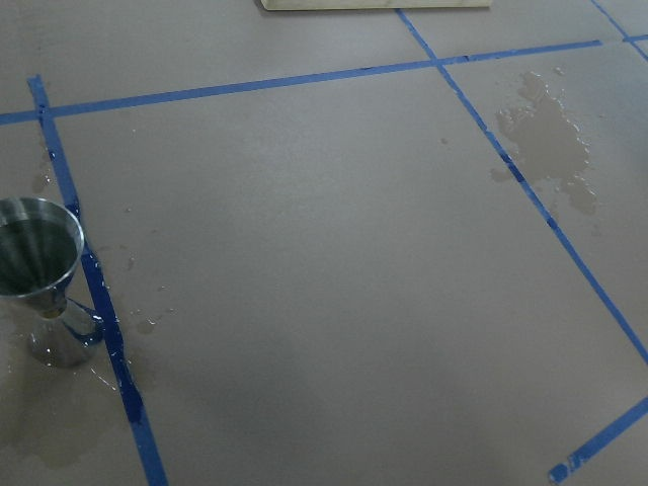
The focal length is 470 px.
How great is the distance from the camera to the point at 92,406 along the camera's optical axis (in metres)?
0.276

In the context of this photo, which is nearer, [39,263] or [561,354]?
[39,263]

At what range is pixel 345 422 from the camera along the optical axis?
313mm

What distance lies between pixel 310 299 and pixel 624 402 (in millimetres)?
274

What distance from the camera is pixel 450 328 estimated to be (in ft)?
1.220

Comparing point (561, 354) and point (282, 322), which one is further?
point (561, 354)

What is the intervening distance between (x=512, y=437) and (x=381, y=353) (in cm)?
11.3

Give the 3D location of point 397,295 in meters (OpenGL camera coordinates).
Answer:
(0.058, -0.039, -0.373)

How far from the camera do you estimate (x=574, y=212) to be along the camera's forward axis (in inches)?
18.95

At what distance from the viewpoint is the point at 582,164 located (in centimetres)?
52.4

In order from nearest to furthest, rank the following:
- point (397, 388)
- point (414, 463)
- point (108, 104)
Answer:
point (414, 463), point (397, 388), point (108, 104)

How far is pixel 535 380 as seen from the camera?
1.217ft

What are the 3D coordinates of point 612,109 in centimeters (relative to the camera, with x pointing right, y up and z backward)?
(36.7, 17.3, -59.9)

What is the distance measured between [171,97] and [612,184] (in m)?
0.470

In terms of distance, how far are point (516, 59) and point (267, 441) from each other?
541 millimetres

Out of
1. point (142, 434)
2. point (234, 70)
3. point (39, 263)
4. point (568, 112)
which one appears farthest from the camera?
point (568, 112)

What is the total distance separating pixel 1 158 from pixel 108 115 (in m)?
0.083

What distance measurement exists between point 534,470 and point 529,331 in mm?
108

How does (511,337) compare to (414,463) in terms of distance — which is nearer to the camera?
(414,463)

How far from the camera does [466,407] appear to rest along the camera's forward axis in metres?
0.343

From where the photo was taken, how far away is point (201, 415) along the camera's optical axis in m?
0.291

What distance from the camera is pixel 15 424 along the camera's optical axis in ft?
0.856

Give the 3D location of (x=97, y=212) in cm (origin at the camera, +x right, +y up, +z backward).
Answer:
(-16.2, 2.4, -33.5)
